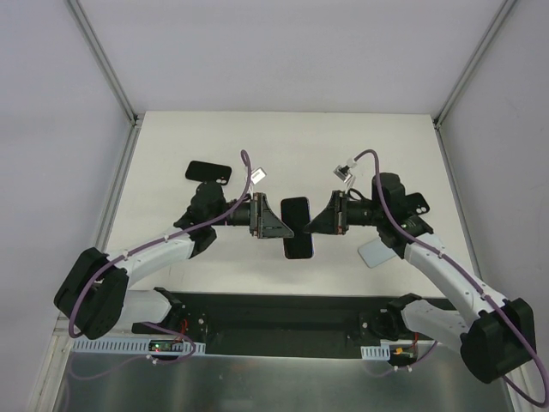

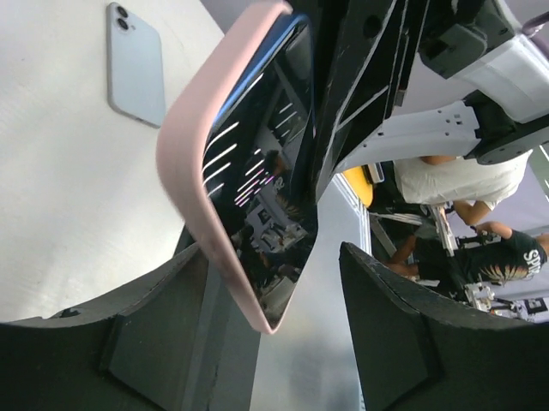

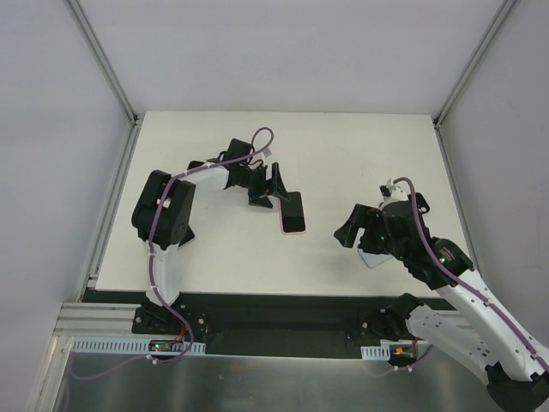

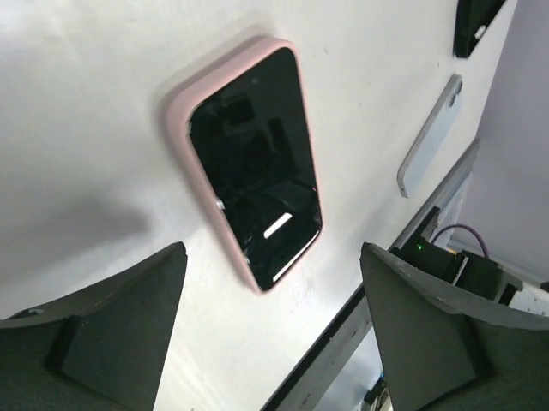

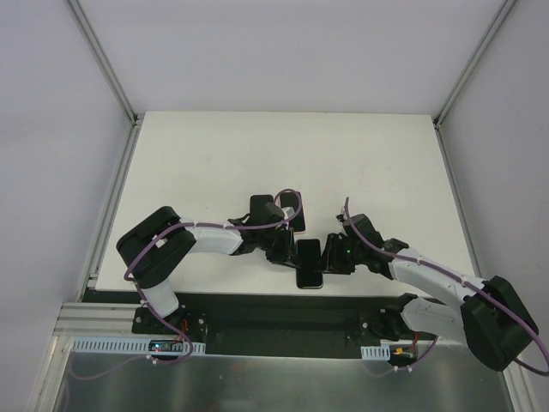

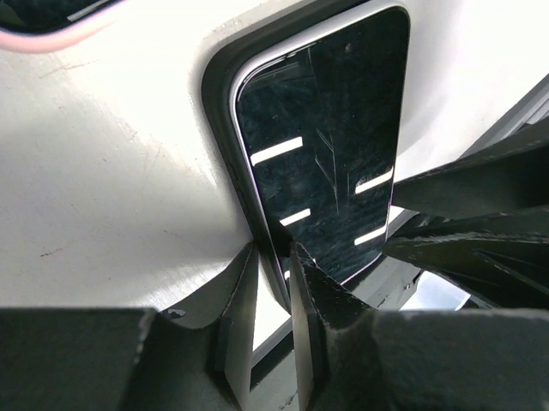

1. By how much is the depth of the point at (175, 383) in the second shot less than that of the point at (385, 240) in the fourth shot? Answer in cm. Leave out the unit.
34.1
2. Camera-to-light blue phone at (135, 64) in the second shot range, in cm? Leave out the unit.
39.2
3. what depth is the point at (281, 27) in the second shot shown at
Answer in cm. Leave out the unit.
9.7
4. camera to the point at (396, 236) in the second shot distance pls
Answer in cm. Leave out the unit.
325.1
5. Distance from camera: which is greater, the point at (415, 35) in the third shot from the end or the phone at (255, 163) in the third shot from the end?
point at (415, 35) in the third shot from the end
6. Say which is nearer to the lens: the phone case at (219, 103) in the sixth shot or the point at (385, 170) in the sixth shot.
phone case at (219, 103) in the sixth shot
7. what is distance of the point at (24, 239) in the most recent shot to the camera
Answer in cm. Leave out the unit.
8.3
